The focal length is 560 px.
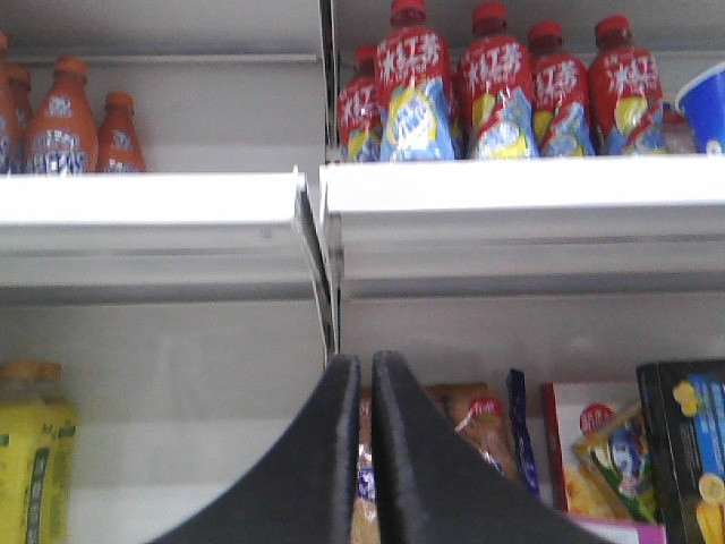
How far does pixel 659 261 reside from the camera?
49.7cm

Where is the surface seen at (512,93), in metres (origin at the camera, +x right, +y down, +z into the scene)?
(0.127, -0.137, 0.472)

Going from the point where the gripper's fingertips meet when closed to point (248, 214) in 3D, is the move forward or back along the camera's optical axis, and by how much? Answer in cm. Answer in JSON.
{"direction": "forward", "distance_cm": 17.1}

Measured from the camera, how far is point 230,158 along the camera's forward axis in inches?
26.69

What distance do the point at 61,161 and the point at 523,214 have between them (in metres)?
0.446

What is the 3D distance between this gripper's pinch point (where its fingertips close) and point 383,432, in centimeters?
3.0

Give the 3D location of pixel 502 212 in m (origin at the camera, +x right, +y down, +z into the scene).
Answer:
(0.074, -0.023, 0.295)

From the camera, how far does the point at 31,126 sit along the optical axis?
549 mm

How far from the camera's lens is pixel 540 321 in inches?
24.81

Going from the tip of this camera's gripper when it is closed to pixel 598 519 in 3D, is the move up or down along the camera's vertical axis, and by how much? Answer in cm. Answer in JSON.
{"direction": "down", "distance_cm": 17.5}

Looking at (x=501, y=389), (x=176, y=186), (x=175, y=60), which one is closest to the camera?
(x=176, y=186)

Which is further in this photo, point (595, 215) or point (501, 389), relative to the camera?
point (501, 389)

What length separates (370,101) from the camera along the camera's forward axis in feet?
1.743

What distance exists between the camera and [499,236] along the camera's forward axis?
14.33 inches

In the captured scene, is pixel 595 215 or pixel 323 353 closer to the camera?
pixel 595 215

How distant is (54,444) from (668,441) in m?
0.566

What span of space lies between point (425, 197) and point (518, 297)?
1.248ft

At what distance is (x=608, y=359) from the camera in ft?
2.055

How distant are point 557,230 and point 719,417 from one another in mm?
272

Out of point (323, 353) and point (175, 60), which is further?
point (175, 60)

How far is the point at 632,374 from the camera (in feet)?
2.043

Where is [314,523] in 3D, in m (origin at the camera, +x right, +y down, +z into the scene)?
(-0.005, 0.029, 0.060)

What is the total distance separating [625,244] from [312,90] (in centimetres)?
42.9

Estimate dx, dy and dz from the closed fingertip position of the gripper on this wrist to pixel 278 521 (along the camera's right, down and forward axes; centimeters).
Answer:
(-0.9, -0.1, -6.0)

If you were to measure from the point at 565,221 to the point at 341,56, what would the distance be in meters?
0.447

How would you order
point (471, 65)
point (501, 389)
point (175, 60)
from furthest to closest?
point (175, 60)
point (501, 389)
point (471, 65)

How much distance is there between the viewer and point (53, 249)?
0.375 metres
